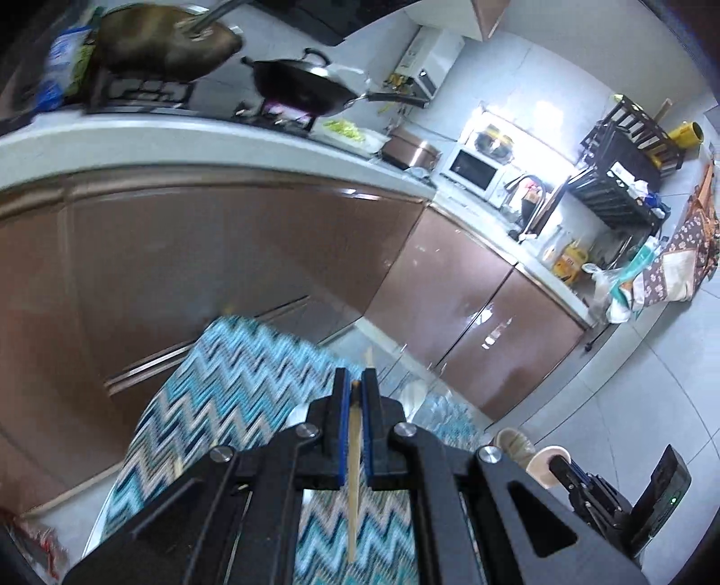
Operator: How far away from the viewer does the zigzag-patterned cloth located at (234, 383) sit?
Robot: 404 mm
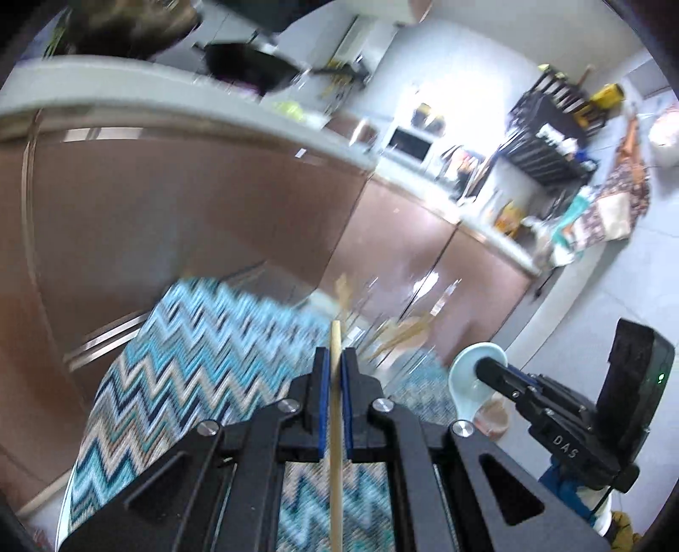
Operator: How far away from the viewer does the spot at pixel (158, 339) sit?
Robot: 302 mm
